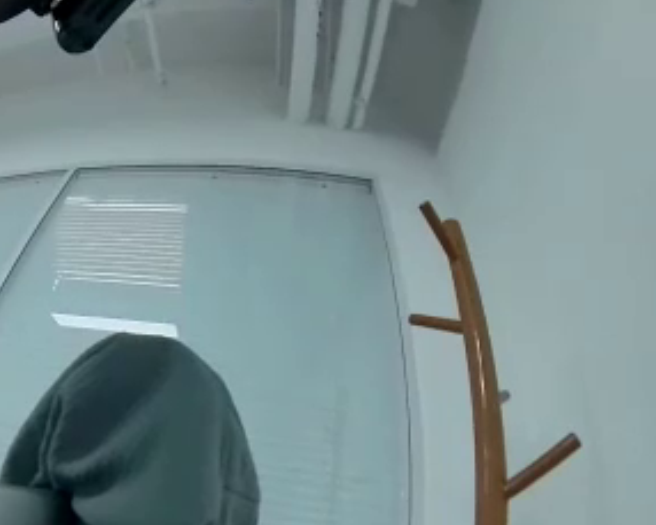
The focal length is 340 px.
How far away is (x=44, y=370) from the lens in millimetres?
523

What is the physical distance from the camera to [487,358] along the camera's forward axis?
39.1 centimetres

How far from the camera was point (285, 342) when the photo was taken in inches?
28.34

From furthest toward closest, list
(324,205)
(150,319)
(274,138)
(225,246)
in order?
(274,138), (324,205), (225,246), (150,319)

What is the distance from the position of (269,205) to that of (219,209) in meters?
0.142

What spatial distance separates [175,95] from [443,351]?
4.747ft

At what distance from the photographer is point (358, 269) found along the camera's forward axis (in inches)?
35.75

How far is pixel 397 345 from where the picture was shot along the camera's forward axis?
0.775 m

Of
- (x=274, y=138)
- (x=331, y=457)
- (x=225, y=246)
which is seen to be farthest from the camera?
(x=274, y=138)

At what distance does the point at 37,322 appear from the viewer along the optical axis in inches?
23.56

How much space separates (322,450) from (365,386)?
0.163 metres

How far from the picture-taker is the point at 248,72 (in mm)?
1732

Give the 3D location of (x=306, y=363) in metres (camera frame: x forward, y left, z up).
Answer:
(0.697, 0.037, -0.199)

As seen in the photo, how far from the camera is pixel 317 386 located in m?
0.667

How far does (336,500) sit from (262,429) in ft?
0.605

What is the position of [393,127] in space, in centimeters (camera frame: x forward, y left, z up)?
(149.0, -26.9, 52.9)

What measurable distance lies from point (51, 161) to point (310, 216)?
0.928m

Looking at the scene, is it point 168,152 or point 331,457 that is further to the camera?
point 168,152

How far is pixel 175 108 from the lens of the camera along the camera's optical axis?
1.365 m

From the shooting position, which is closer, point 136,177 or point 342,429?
point 342,429

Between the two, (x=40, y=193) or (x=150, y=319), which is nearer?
(x=150, y=319)

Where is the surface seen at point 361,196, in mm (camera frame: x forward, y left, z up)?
(1124, -100, 195)

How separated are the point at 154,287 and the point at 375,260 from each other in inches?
21.51
